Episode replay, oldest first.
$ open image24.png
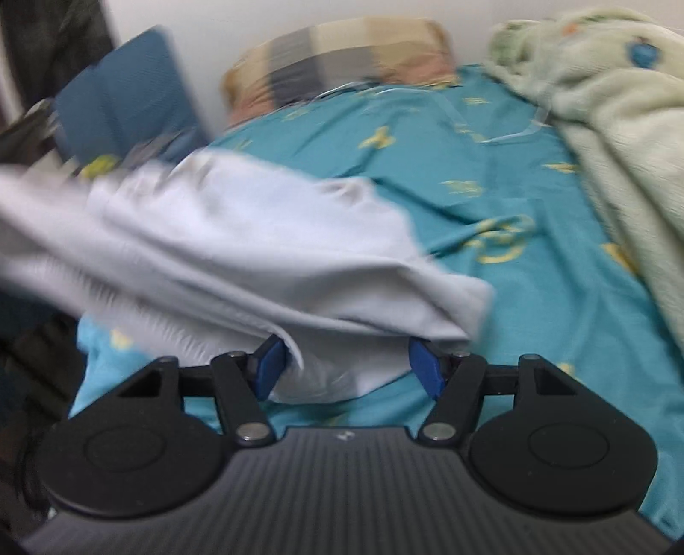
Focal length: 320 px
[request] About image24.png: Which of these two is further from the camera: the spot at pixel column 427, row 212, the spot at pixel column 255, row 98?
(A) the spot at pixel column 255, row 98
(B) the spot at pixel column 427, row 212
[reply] A
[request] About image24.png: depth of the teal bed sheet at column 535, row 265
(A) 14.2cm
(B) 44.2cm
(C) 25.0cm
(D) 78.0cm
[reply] C
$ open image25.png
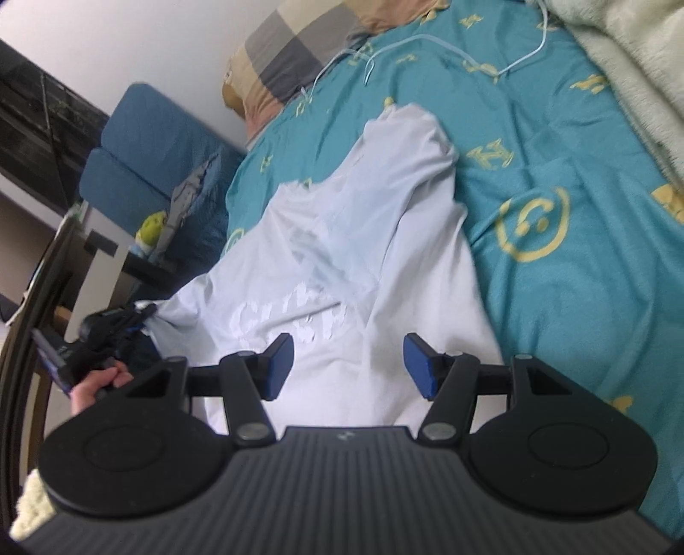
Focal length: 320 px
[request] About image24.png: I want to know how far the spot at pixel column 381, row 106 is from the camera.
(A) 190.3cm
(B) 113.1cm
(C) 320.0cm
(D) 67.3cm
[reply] D
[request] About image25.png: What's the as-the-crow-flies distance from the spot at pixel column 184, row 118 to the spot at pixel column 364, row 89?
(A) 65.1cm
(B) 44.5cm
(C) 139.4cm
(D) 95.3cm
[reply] D
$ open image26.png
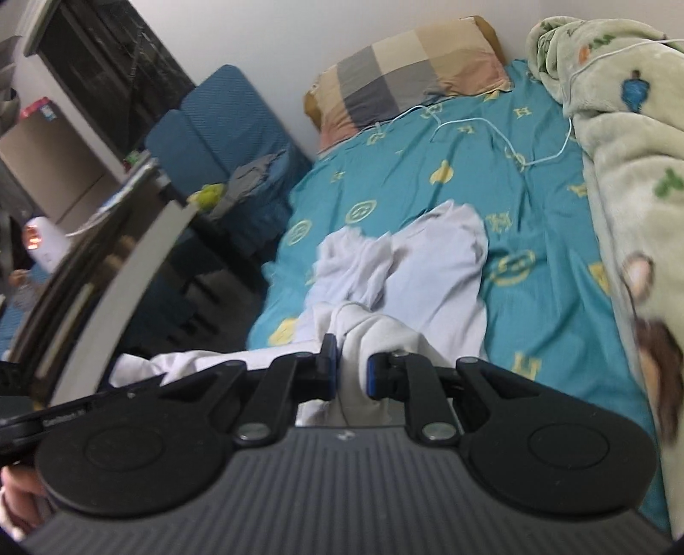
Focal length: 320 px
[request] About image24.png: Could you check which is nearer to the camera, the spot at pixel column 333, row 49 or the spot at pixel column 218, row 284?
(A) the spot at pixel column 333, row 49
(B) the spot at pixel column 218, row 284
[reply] B
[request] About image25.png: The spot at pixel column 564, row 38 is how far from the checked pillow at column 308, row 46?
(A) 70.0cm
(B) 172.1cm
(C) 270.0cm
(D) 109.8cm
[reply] A
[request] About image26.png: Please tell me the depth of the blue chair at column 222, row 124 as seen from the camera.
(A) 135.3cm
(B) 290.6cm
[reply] A
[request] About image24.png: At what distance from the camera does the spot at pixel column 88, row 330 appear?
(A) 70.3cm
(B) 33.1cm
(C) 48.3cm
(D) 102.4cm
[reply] B
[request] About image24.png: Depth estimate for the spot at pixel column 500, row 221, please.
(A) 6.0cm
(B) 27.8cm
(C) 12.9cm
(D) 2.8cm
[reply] B
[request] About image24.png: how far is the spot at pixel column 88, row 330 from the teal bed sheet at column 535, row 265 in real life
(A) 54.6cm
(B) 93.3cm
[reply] A
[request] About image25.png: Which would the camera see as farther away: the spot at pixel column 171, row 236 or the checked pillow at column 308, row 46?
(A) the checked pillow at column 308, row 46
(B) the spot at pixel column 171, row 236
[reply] B
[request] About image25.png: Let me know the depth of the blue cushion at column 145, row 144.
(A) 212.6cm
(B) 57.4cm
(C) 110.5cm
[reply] C
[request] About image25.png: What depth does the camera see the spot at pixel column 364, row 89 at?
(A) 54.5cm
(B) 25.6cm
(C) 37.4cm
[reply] A
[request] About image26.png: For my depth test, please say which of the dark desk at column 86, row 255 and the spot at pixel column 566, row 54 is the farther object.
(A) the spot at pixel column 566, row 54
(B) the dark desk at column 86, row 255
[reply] B
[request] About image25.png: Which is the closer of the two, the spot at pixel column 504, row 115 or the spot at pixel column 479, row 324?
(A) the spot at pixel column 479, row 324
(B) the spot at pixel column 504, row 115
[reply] A
